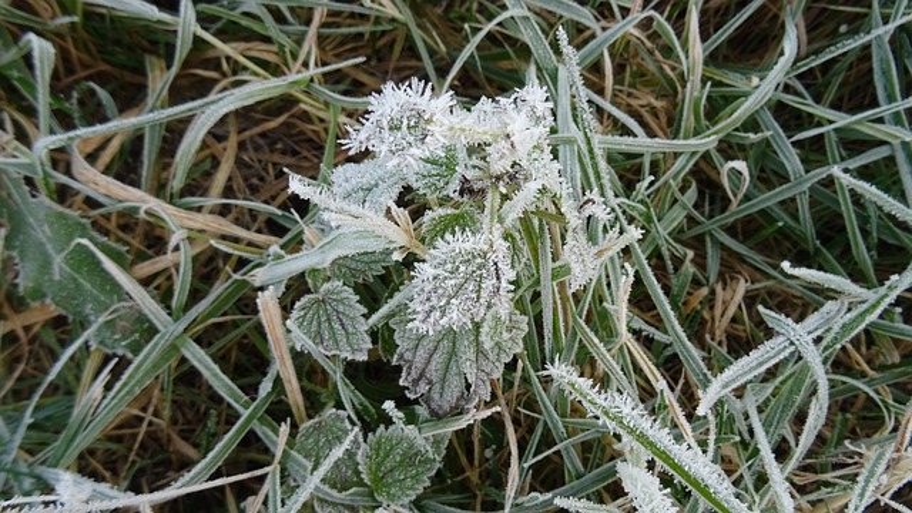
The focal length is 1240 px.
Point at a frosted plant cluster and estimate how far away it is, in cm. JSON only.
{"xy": [452, 230], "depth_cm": 34.4}
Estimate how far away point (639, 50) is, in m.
0.45
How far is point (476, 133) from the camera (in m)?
0.33
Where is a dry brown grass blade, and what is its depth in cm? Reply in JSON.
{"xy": [163, 205], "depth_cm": 42.0}
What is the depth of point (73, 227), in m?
0.42
